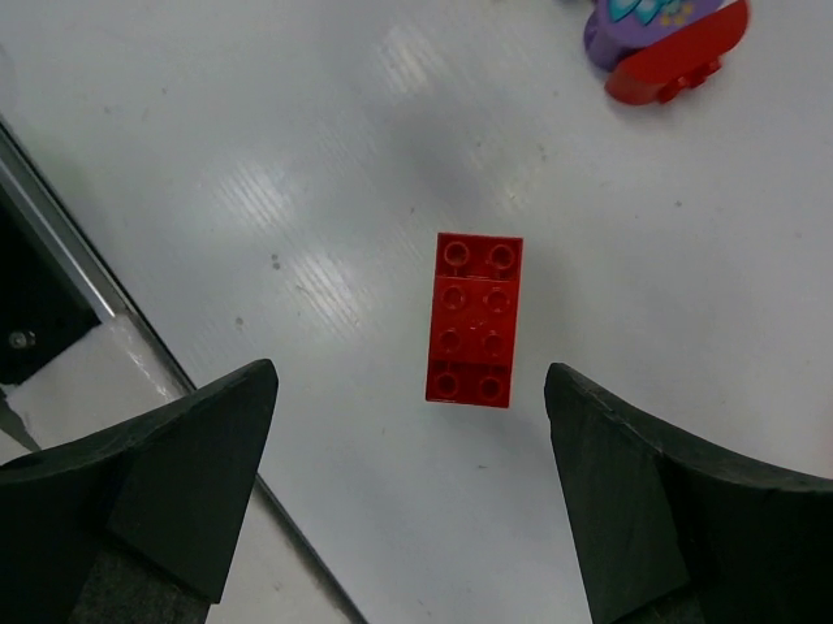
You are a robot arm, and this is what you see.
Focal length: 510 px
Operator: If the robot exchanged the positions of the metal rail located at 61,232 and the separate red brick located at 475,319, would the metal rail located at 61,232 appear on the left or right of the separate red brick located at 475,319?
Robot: Right
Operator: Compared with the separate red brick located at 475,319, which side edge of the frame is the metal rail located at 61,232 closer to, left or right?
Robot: Left
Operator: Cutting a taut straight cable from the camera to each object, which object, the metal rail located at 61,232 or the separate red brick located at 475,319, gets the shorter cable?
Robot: The separate red brick
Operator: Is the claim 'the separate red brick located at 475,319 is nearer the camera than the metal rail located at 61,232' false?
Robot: No
